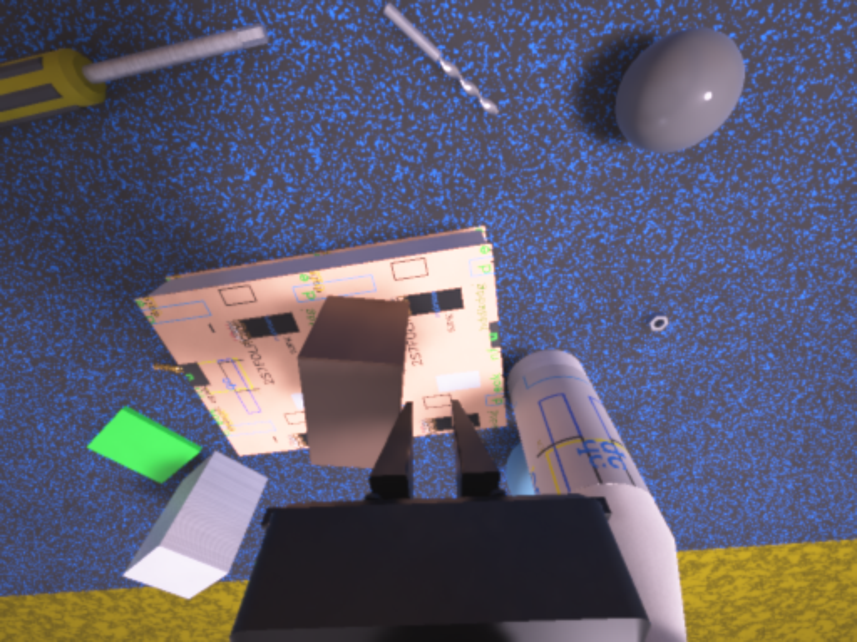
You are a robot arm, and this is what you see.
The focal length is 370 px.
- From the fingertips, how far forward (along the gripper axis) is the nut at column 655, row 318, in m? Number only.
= 0.08
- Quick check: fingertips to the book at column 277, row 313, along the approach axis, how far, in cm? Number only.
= 6
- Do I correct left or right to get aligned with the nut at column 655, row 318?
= right
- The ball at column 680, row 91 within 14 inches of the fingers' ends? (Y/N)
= Y
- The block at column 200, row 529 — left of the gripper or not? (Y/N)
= Y
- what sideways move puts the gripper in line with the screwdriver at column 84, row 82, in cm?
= left 14
